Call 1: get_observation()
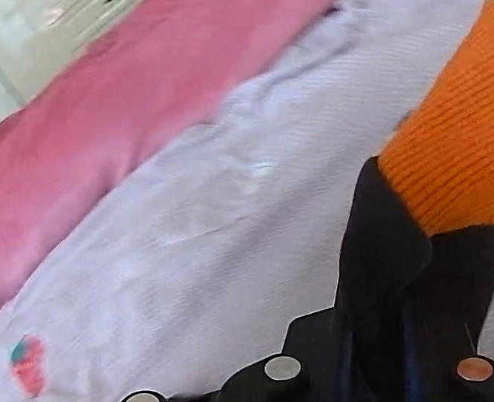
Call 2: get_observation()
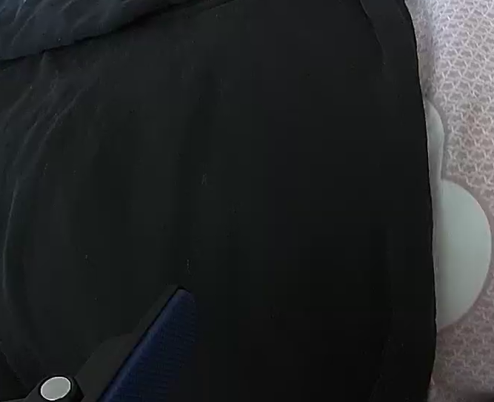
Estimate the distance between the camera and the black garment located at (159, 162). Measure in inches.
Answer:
7
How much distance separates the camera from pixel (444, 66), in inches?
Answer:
6
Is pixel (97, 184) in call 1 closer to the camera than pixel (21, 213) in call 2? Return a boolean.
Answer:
False
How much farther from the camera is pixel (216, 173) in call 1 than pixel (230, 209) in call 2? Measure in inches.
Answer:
9
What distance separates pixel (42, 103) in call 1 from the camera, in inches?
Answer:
19
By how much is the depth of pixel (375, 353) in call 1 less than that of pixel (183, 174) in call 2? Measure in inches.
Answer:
3
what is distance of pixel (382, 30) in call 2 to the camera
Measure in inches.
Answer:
7
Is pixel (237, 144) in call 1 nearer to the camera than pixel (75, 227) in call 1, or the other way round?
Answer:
pixel (237, 144) in call 1
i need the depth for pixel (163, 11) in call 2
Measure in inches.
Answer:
10
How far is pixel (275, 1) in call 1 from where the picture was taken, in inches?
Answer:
18
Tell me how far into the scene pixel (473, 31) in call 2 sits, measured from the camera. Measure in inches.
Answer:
6
